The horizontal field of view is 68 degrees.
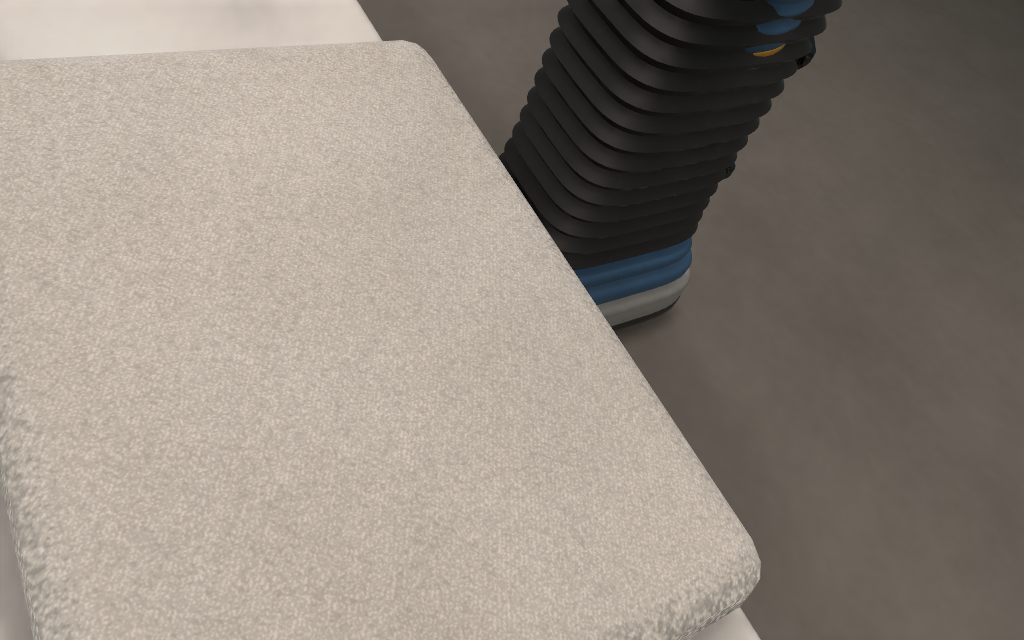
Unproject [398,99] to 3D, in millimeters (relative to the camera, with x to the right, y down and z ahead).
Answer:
(-105, -205, 700)

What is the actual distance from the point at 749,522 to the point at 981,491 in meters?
0.724

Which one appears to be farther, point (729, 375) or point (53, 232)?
point (729, 375)

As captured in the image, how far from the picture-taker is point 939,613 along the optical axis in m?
1.660

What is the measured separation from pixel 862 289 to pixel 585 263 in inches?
44.35

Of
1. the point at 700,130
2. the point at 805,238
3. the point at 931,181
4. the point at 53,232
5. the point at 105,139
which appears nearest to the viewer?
the point at 53,232

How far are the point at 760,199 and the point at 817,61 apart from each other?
1.078 m

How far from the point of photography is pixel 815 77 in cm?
300.0

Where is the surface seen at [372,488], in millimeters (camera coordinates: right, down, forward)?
(-87, 105, 469)

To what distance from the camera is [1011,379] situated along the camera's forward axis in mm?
2226

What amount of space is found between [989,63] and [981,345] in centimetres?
206.9

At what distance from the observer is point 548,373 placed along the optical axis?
56.3 cm

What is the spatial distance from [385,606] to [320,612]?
3.6cm

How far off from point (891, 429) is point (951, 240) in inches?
38.88

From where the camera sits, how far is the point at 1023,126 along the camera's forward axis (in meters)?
3.310

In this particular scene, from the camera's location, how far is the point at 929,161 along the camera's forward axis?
9.410 ft

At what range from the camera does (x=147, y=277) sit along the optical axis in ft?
1.674

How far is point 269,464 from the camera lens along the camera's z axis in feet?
1.505

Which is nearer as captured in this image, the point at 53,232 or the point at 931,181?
the point at 53,232

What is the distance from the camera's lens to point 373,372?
0.518 meters

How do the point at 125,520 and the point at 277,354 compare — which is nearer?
the point at 125,520

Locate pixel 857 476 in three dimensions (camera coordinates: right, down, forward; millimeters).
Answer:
(837, 379, 1825)

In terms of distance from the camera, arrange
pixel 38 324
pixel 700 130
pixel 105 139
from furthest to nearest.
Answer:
pixel 700 130 > pixel 105 139 > pixel 38 324
